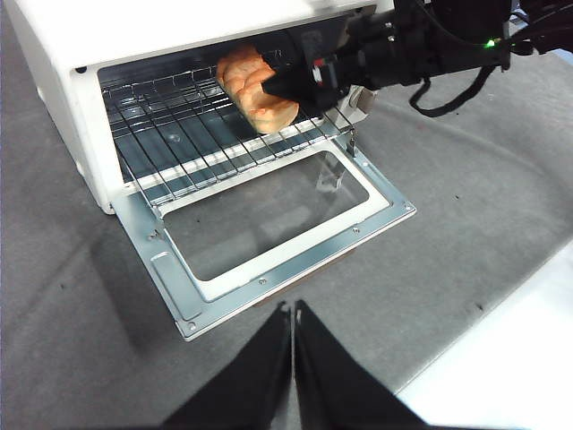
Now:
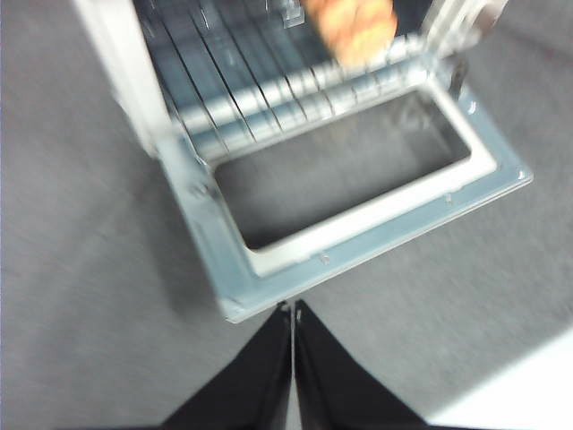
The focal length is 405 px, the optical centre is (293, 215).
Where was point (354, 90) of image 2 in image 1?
[273, 152]
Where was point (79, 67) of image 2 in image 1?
[35, 148]
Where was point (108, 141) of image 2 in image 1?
[64, 206]
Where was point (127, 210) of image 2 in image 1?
[83, 263]
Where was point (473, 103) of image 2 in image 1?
[365, 159]
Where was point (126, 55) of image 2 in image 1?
[97, 122]
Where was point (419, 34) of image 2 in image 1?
[319, 110]
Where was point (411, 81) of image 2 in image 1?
[317, 145]
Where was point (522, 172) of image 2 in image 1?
[408, 205]
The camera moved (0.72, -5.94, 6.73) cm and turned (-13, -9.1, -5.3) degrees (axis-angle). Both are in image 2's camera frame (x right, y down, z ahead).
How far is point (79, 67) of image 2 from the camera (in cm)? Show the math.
Same point in image 1: (35, 148)
Lens distortion: small
Corrected for the turn = (35, 148) rotated by (13, 9.1, 5.3) degrees = (115, 37)
Parallax in x = 115 - 79 = 36 px
Pixels from centre = 115 - 293 = -178 px
Depth = (focal length · move right - pixels from centre · move ahead) / parallax = (405 · 0.72 - (-178) · 6.73) / 36 = (291.6 - (-1197.94)) / 36 = 1489.54 / 36 = 41.4 cm
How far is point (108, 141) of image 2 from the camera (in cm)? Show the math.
Same point in image 1: (64, 206)
Lens distortion: small
Corrected for the turn = (64, 206) rotated by (13, 9.1, 5.3) degrees = (142, 98)
Parallax in y = 98 - 141 = -43 px
Pixels from centre = 98 - 215 = -117 px
Depth = (focal length · move down - pixels from centre · move ahead) / parallax = (405 · (-5.94) - (-117) · 6.73) / (-43) = (-2405.7 - (-787.41)) / (-43) = -1618.29 / (-43) = 37.6 cm
